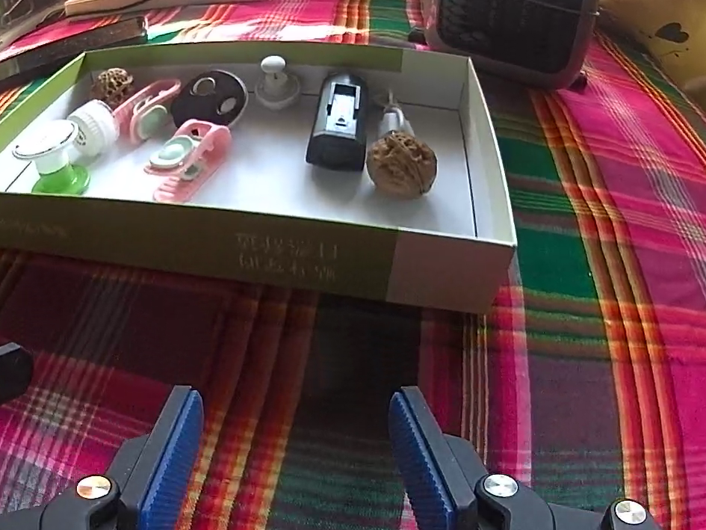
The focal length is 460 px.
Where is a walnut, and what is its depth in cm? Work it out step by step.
Location: (400, 163)
Opposite edges: (369, 150), (433, 182)
Size in pixels = sqrt((433 - 369)**2 + (182 - 150)**2) = 72 px
Physical size ~ 3.0 cm
Distance from the camera = focal length * physical size / size in pixels = 460 * 3.0 / 72 = 19.2 cm
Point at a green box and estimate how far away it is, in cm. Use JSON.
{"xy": [376, 247], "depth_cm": 13.8}
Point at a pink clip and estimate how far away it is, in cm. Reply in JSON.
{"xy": [197, 149], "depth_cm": 19.2}
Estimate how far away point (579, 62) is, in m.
0.24
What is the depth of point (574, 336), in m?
0.15
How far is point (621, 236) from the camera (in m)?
0.18
